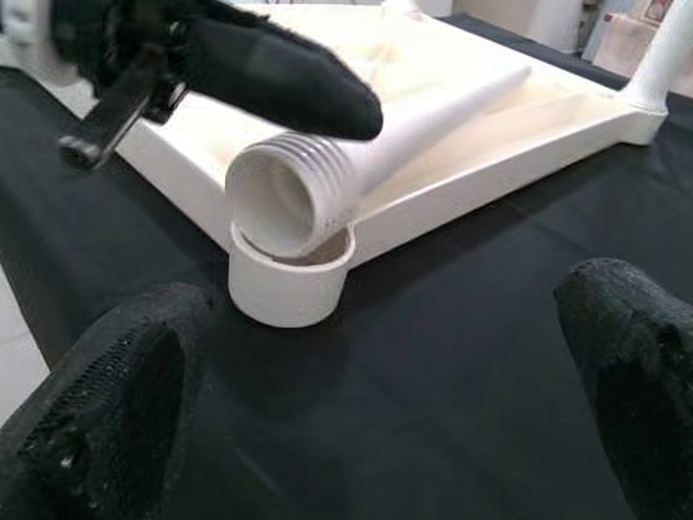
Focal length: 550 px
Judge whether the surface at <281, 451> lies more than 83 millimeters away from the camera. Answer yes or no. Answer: Yes
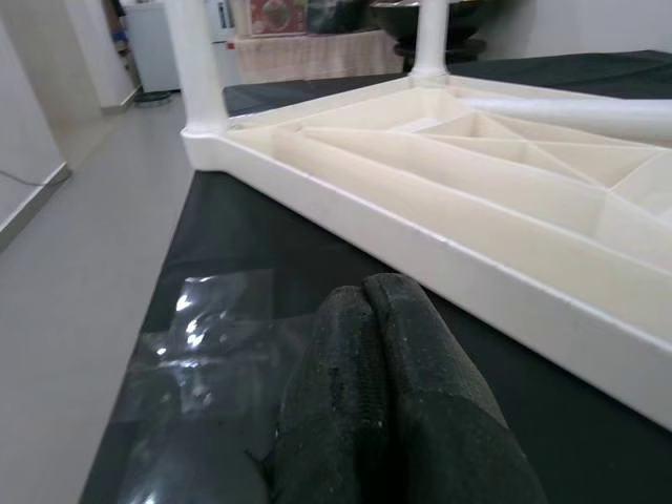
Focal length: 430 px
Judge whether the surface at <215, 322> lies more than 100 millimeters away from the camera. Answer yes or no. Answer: Yes
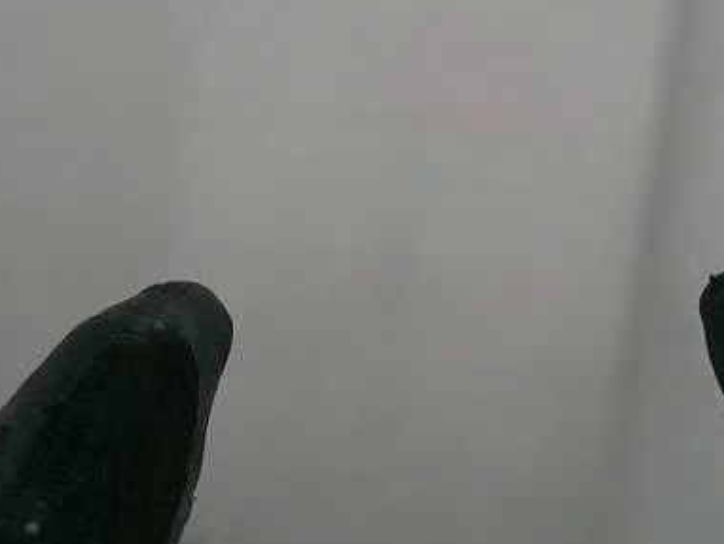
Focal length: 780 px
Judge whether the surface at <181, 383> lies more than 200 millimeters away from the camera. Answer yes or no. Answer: No
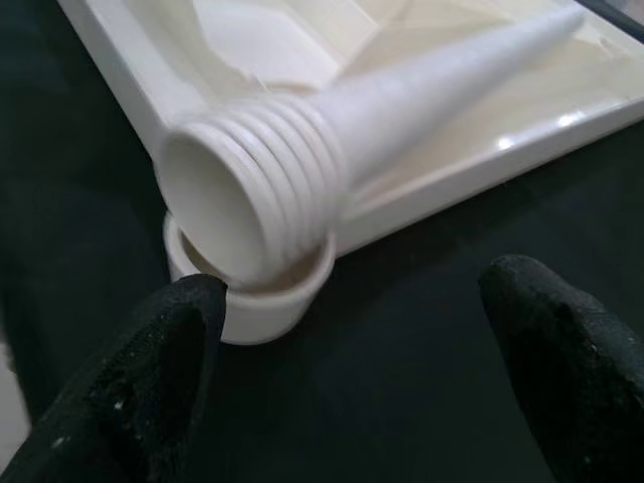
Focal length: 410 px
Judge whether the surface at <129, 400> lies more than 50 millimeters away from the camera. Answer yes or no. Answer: Yes
